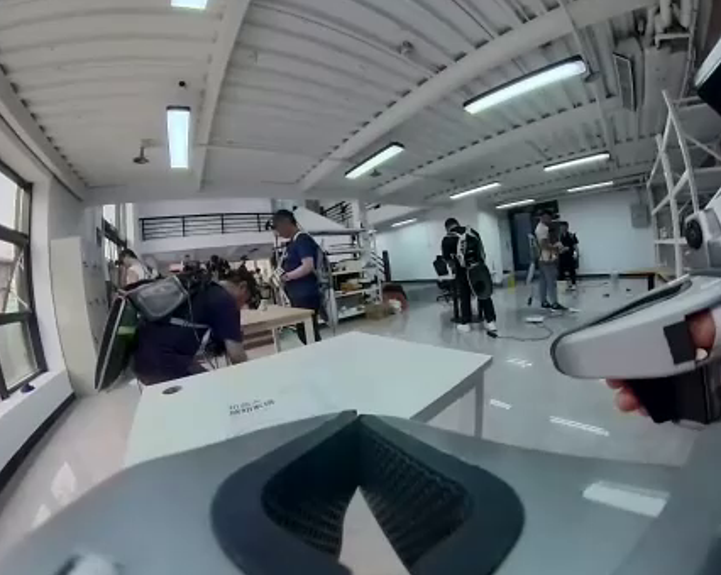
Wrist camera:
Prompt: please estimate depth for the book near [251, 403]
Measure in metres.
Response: Somewhere near 0.497 m.

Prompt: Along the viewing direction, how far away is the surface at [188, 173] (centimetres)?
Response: It's 335.2 cm away.

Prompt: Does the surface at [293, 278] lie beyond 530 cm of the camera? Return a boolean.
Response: False

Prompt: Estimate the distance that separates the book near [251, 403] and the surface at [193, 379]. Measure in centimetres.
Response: About 30.7 cm.

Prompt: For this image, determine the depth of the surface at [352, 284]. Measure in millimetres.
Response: I'd estimate 5251 mm.

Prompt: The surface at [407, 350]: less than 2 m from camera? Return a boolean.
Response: True

